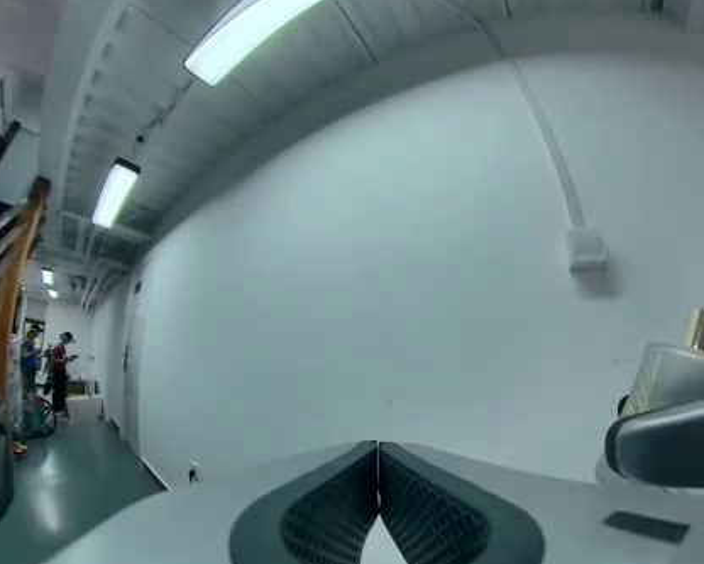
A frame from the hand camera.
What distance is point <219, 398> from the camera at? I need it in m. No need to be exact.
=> 1.13 m from the camera.
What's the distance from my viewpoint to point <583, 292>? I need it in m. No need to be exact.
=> Estimated at 0.46 m.
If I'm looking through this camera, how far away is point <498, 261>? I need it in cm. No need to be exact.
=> Looks like 60 cm.
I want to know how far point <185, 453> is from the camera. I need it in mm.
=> 1254 mm or so.
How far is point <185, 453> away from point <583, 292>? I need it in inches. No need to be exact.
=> Around 81 in.
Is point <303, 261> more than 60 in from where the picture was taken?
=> no
